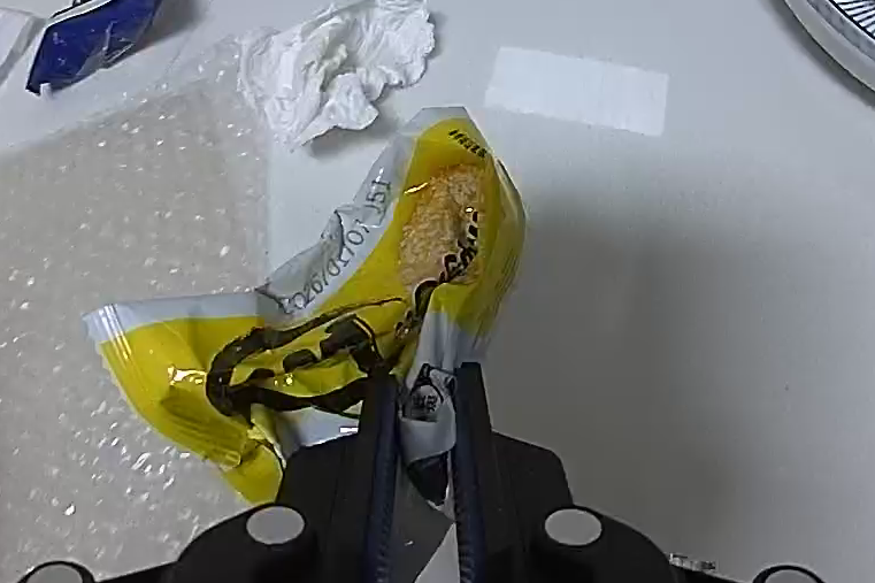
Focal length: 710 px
Query: What's your best estimate of how long the white tissue located at 312,76 is?
Result: 82 millimeters
Query: What's the distance from my viewpoint to the white tissue located at 312,76?
Result: 274 millimeters
Query: distance from camera to the bubble wrap sheet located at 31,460?
Result: 227 millimeters
